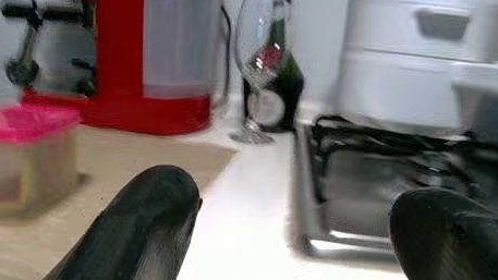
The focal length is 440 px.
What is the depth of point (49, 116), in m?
0.334
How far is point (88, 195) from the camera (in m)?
0.363
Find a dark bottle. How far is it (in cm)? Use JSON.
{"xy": [275, 109], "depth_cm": 68.1}
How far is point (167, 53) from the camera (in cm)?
58.9
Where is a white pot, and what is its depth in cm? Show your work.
Position in the image: (413, 20)
Endpoints: (348, 15), (496, 27)
Apparent size = √((496 - 348)² + (27 - 15)²) = 148 px
Physical size ≈ 17.9 cm
Depth = focal length × physical size / apparent size = 440 × 17.9 / 148 = 53.2 cm
